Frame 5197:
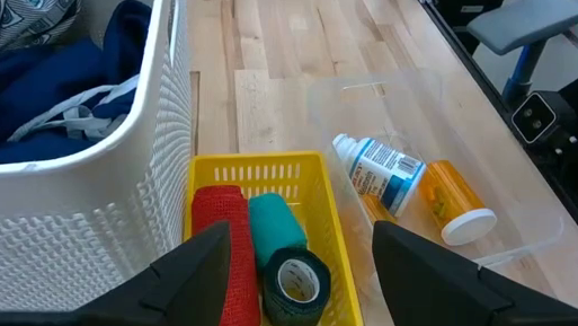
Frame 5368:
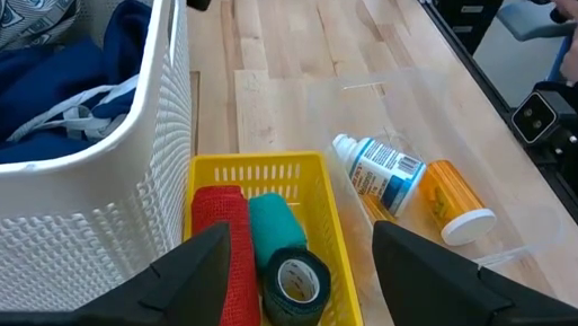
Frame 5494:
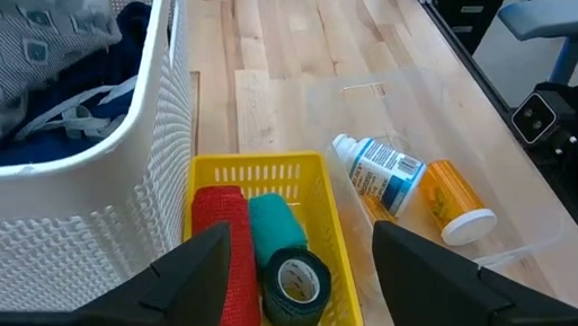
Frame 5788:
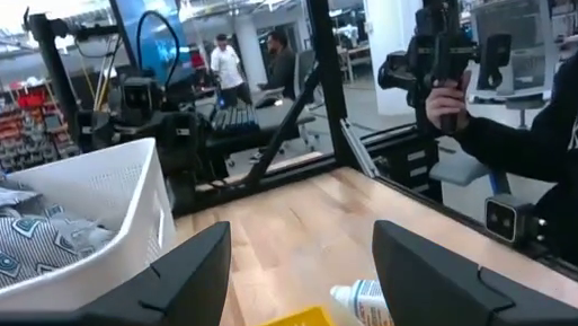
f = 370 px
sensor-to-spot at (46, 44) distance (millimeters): 1029
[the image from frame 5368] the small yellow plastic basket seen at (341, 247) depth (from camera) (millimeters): 272
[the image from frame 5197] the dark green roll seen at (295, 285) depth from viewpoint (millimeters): 263
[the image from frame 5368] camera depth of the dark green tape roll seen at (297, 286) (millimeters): 261
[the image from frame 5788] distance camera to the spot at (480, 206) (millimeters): 529
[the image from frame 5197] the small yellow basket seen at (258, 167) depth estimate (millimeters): 328
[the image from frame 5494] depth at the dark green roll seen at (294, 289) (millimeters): 261
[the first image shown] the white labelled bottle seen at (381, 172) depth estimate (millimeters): 330
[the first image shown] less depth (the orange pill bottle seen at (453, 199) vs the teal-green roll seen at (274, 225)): teal-green roll
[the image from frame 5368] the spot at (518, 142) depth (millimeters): 454
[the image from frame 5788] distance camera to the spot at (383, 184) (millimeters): 732
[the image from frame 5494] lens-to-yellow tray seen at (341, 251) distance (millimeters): 268
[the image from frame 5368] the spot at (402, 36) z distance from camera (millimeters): 586
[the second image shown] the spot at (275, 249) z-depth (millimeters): 276
